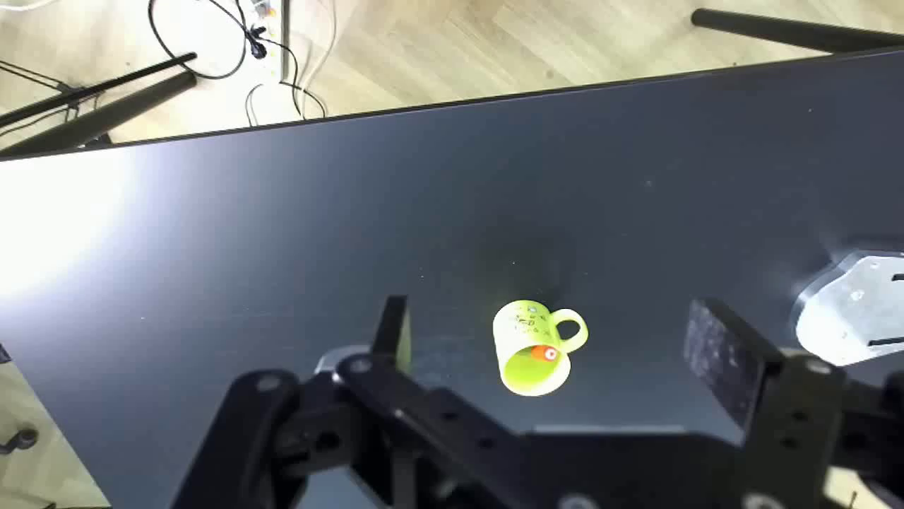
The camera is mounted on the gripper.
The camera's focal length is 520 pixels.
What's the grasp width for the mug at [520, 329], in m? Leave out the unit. 0.101
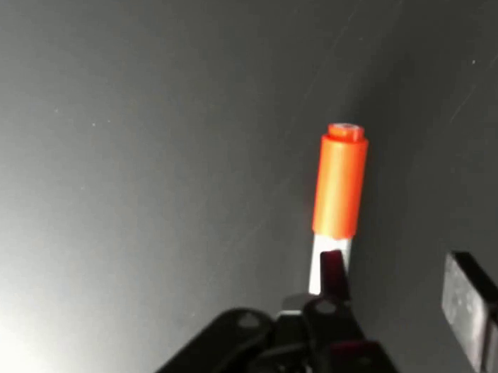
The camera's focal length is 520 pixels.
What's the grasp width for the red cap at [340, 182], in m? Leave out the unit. 0.019
